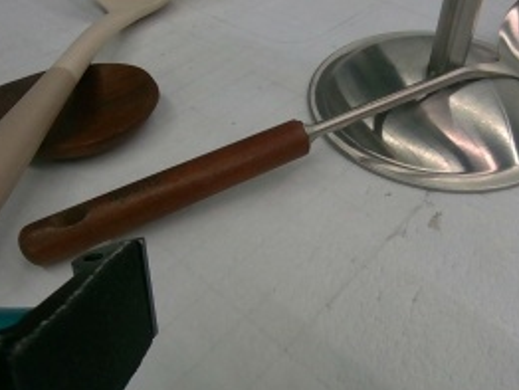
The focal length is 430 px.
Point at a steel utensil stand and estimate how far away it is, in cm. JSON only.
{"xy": [474, 125], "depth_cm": 21.9}
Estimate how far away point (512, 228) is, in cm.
18.8
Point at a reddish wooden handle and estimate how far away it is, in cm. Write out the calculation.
Position in the image: (179, 193)
Opposite edges: (22, 251), (307, 137)
Size in the image = √((307 − 22)² + (251 − 137)²) = 307 px
Real size ≈ 12.5 cm
Depth = focal length × real size ÷ size in the image = 430 × 12.5 ÷ 307 = 17.5 cm
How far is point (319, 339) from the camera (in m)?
0.158
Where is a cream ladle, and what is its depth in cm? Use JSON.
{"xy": [0, 163], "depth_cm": 17.9}
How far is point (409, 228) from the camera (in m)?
0.189
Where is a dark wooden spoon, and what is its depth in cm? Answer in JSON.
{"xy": [78, 107], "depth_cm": 23.3}
